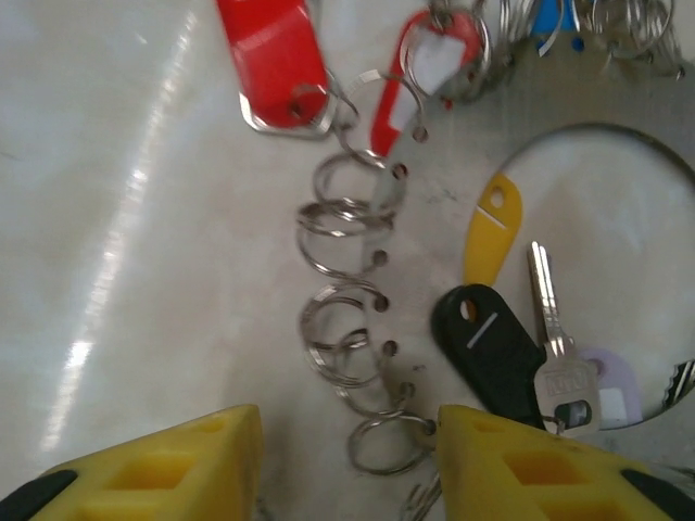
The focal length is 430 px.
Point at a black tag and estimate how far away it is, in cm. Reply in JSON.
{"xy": [489, 347], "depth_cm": 11.1}
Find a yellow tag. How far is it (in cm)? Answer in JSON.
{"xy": [491, 228], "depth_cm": 11.9}
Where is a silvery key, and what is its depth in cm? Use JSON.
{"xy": [553, 315], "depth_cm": 12.1}
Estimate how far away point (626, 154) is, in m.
0.128
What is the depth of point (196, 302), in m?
0.108
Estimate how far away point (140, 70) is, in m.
0.107
